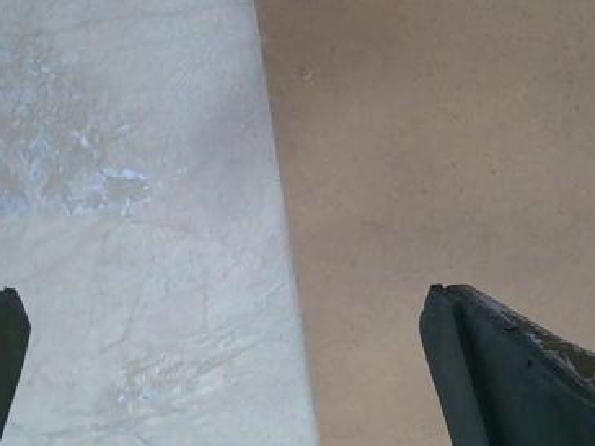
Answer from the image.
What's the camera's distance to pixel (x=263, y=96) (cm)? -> 22.2 cm
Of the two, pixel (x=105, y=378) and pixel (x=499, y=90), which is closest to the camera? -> pixel (x=499, y=90)
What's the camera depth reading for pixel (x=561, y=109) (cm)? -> 20.5 cm
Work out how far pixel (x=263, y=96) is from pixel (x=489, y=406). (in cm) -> 13.1 cm
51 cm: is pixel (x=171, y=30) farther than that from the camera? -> no
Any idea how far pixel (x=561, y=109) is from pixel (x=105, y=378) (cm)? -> 19.3 cm
